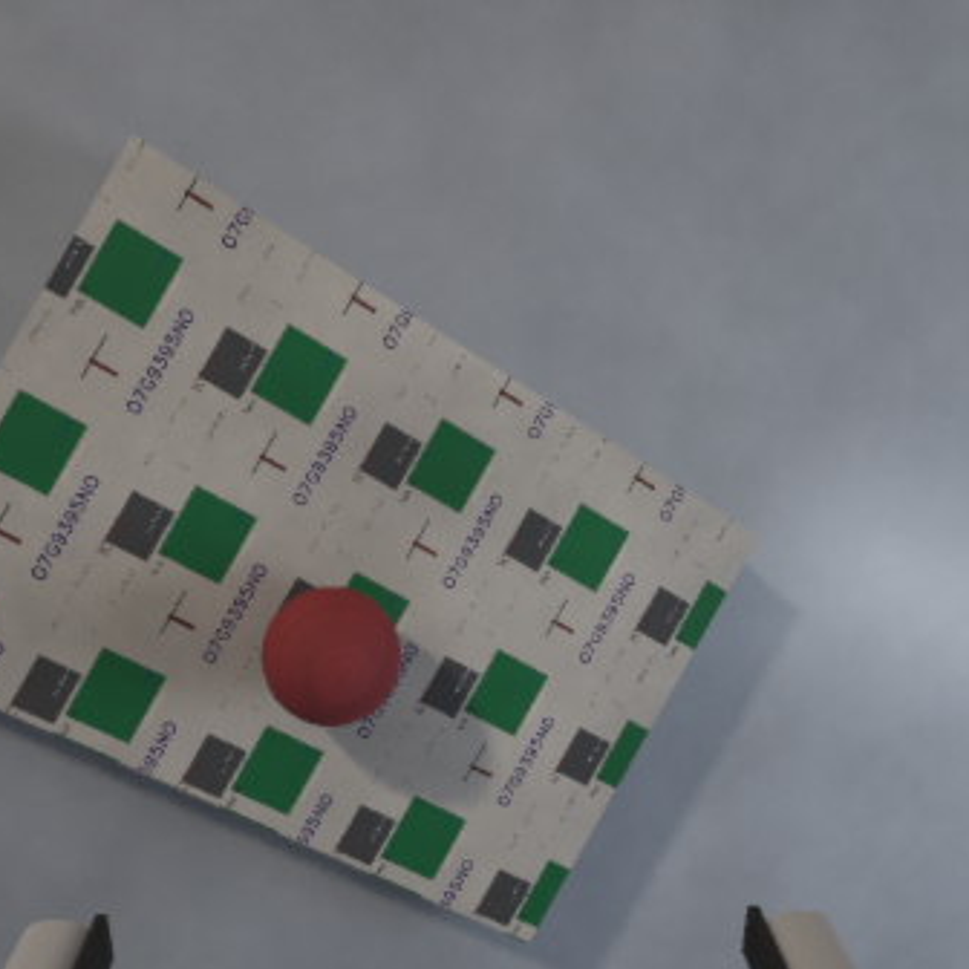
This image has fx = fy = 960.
After a 0.35 meters push forward along its pointing axis, is the end effector still shy of the book at 263,480? Answer yes or no.
No
After a 0.09 meters push forward along its pointing axis, is the end effector still shy of pixel 635,705? Answer yes or no.
Yes
After a 0.6 meters push forward along its pointing axis, is the end effector still shy of pixel 967,157? Answer yes or no.
No
After a 0.05 meters push forward along its pointing axis, is the end effector still shy of the ball at 330,656? Answer yes or no.
Yes
After a 0.3 meters push forward along its pointing axis, is the end effector still shy of pixel 260,682? Answer yes or no.
No
